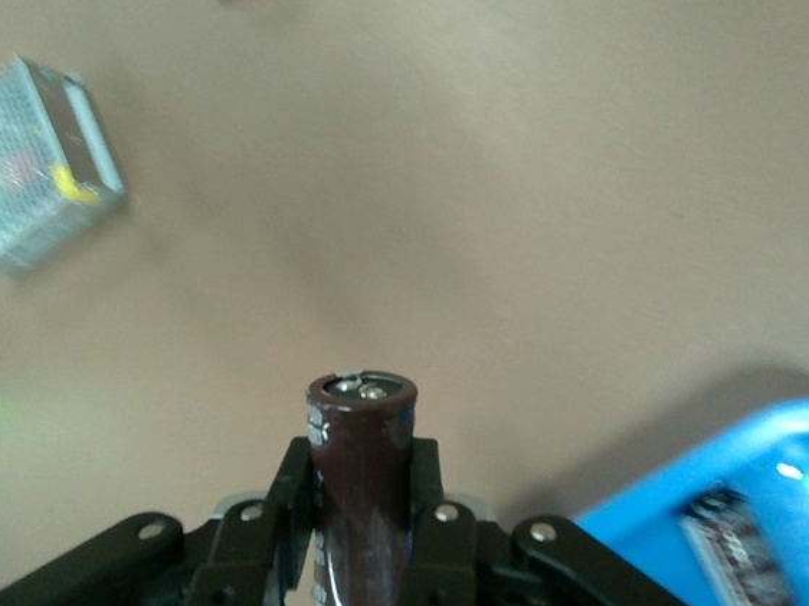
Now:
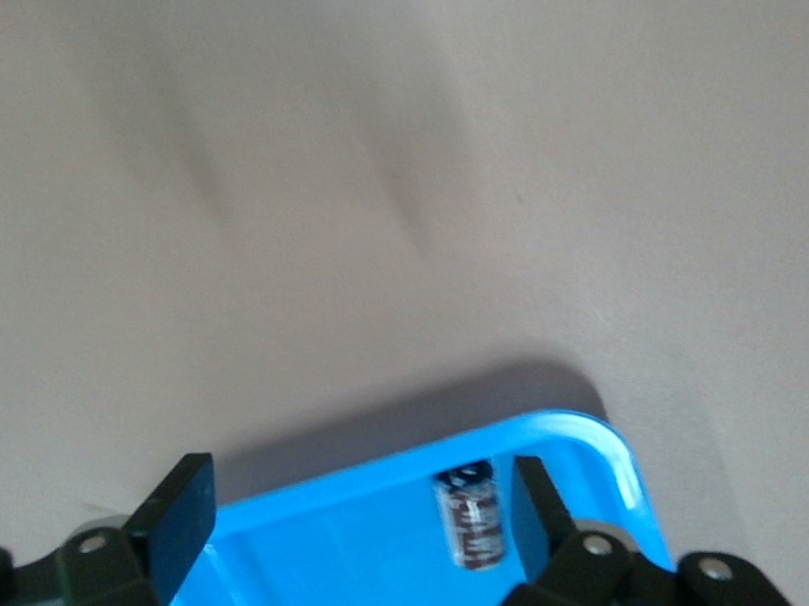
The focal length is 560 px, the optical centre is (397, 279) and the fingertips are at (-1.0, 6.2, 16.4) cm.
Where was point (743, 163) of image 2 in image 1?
out of view
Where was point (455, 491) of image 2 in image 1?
[706, 521]
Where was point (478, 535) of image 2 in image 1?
[752, 574]
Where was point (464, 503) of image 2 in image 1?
[719, 532]
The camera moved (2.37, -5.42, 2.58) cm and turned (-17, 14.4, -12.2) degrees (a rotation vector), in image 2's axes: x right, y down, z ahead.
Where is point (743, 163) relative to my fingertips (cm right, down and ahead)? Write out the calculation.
Same point in image 1: out of view, so can't triangulate
Depth by eye ≈ 23.9 cm
Right of the camera = (x - centre x) * depth / focal length = (743 - 397) * 23.9 / 560 = 14.8 cm
Down from the camera = (y - centre y) * depth / focal length = (163 - 279) * 23.9 / 560 = -5.0 cm
From the fingertips = (right, down, depth) - fingertips = (14.8, -5.0, 23.9) - (-1.0, 6.2, 16.4) = (15.8, -11.2, 7.5) cm
If I closed now, would that point be between the fingertips? no
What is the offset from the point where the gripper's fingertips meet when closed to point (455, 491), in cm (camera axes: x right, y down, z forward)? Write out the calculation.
Same point in image 1: (706, 521)
Lens distortion: small
With the camera's turn undone = (706, 521) rotated by (17, -14.4, 12.2) degrees = (494, 366)
Disparity in y = 366 - 491 = -125 px
Pixels from centre = 366 - 279 = 87 px
Depth = (focal length * move down - pixels from centre * move ahead) / disparity = (560 * (-5.42) - 87 * 2.58) / (-125) = (-3035.2 - 224.46) / (-125) = -3259.66 / (-125) = 26.1 cm
Right of the camera = (x - centre x) * depth / focal length = (455 - 397) * 26.1 / 560 = 2.7 cm
Down from the camera = (y - centre y) * depth / focal length = (491 - 279) * 26.1 / 560 = 9.9 cm
From the fingertips = (right, down, depth) - fingertips = (2.7, 9.9, 26.1) - (-1.0, 6.2, 16.4) = (3.7, 3.7, 9.7) cm
If I closed now, would that point be between the fingertips? no
